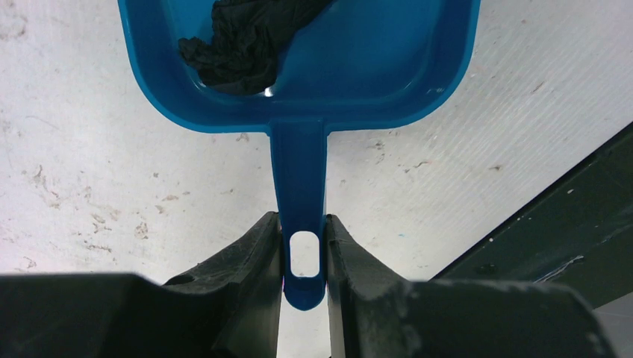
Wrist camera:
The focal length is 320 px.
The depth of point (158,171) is 21.0 centimetres.
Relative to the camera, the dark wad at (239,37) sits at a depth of 12.1 centimetres.
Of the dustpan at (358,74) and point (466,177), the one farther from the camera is point (466,177).
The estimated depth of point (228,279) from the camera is 7.5 centimetres.
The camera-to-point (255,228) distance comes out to 11.8 centimetres.
